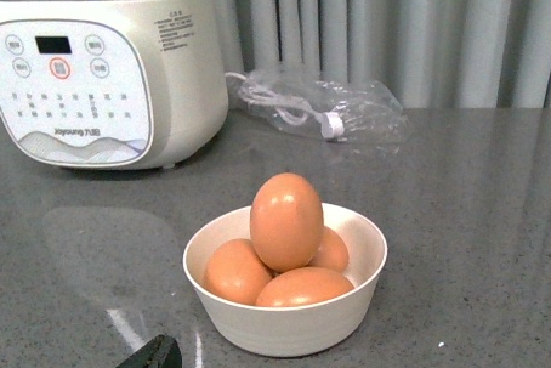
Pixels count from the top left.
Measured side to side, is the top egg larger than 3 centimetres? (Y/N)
Y
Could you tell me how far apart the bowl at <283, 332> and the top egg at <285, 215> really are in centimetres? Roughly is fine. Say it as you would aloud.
Six centimetres
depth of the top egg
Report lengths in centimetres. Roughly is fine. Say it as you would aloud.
Twenty-six centimetres
